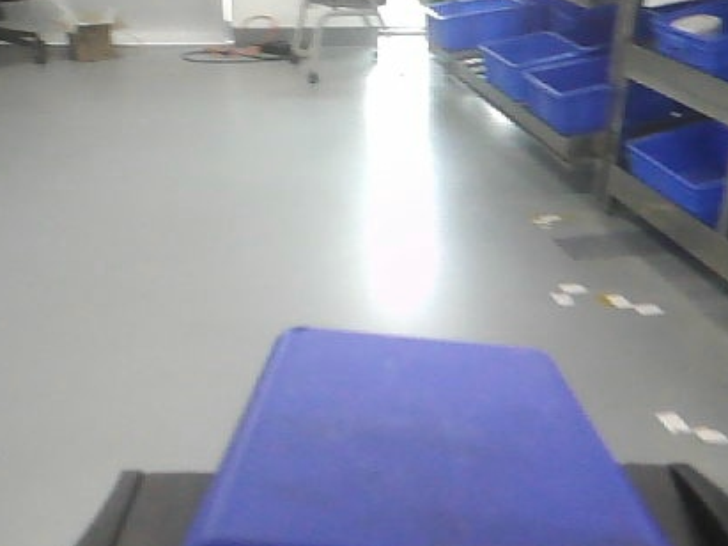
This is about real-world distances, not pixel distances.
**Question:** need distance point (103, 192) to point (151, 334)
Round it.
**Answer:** Roughly 3 feet.

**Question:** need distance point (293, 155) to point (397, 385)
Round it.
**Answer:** Roughly 11 feet.

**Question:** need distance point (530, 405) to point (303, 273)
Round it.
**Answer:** Roughly 8 feet.

